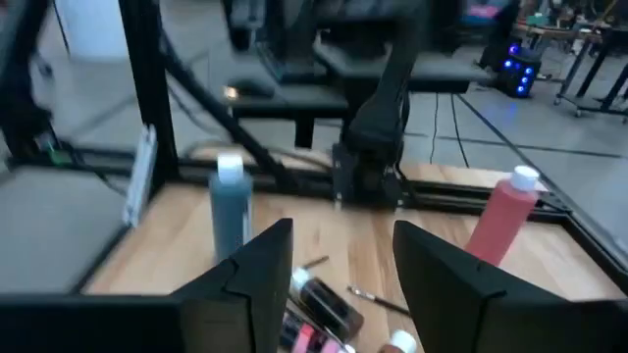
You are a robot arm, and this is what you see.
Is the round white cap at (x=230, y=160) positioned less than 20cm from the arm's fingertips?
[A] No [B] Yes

[A]

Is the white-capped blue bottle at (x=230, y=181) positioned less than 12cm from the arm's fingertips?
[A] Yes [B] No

[B]

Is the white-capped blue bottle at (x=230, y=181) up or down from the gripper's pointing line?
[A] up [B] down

[B]

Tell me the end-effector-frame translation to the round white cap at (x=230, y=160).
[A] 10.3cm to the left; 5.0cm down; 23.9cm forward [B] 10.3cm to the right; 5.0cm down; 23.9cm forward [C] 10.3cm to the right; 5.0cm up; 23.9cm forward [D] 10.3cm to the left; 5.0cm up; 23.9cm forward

[A]

